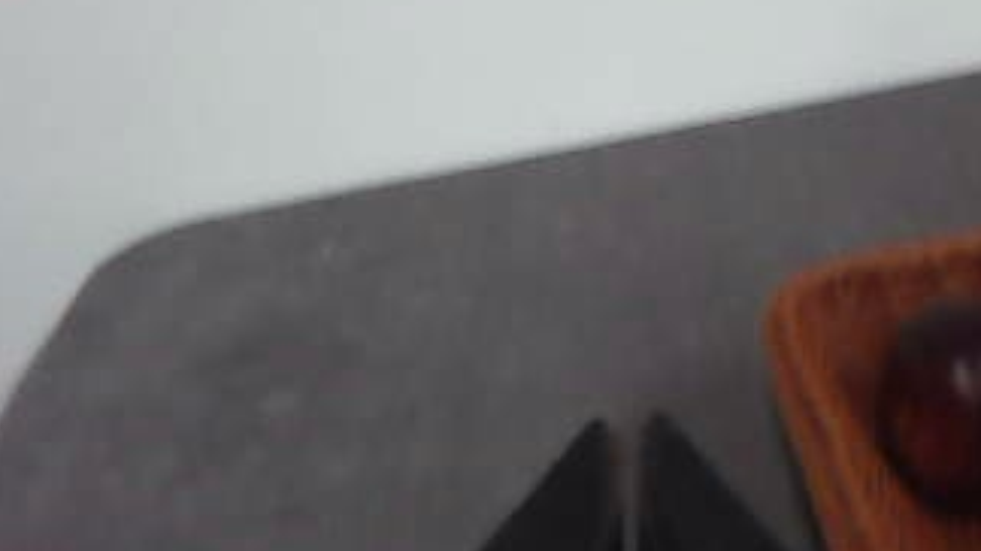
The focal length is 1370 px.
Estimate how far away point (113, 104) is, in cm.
73.9
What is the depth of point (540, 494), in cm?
10.7
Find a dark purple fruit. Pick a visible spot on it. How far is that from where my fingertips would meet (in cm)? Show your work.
Where the fingertips would meet: pixel (642, 459), depth ≈ 12.3 cm
Dark purple fruit: pixel (976, 392), depth ≈ 40.5 cm
Forward = object depth - fingertip depth = 40.5 - 12.3 = 28.2 cm
Right of the fingertips ≈ 10.1 cm
Down from the fingertips ≈ 4.8 cm
Distance = √(forward² + right² + down²) = √(28.2² + 10.1² + 4.8²) = 30.3 cm
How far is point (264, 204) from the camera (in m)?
0.772
